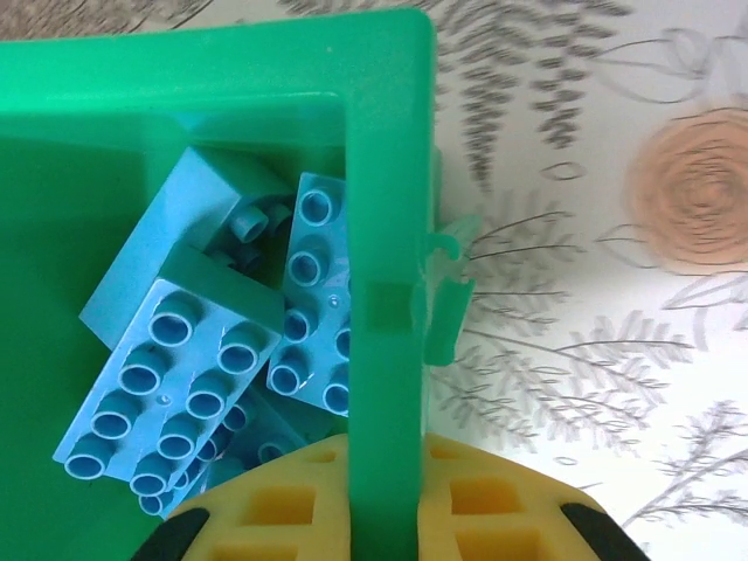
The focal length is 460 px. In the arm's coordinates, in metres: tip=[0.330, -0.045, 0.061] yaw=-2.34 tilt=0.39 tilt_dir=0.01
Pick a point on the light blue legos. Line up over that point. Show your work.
Light blue legos: at (175, 374)
Going straight down, the gripper lands at: (427, 369)
Gap right in the image ≈ -0.051 m
Gap up in the image ≈ 0.011 m
Image right, in the arm's axes = (cos(yaw), sin(yaw)) = (cos(-2.34), sin(-2.34)) = (-0.696, -0.718)
Image up, in the arm's axes = (-sin(yaw), cos(yaw)) = (0.718, -0.696)
Move = gap right · image right + gap up · image up = -0.051 · (-0.696, -0.718) + 0.011 · (0.718, -0.696) = (0.043, 0.029) m
Goal = tip + move = (0.330, -0.045) + (0.043, 0.029) = (0.373, -0.016) m
Distance to move = √(0.043² + 0.029²) = 0.052 m
Lined up already (within 0.02 m)? 0.052 ≥ 0.02, so no
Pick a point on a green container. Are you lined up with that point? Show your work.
Green container: at (386, 175)
Going straight down, the gripper lands at: (427, 369)
Gap right in the image ≈ 0.009 m (as if seen from straight overhead; perspective puts the point's pixel left of the landing spot)
Gap up in the image ≈ 0.054 m
Image right, in the arm's axes = (cos(yaw), sin(yaw)) = (cos(-2.34), sin(-2.34)) = (-0.696, -0.718)
Image up, in the arm's axes = (-sin(yaw), cos(yaw)) = (0.718, -0.696)
Move = gap right · image right + gap up · image up = 0.009 · (-0.696, -0.718) + 0.054 · (0.718, -0.696) = (0.033, -0.044) m
Goal = tip + move = (0.330, -0.045) + (0.033, -0.044) = (0.363, -0.089) m
Distance to move = √(0.033² + (-0.044)²) = 0.055 m
Lined up (within 0.02 m)? 0.055 ≥ 0.02, so no
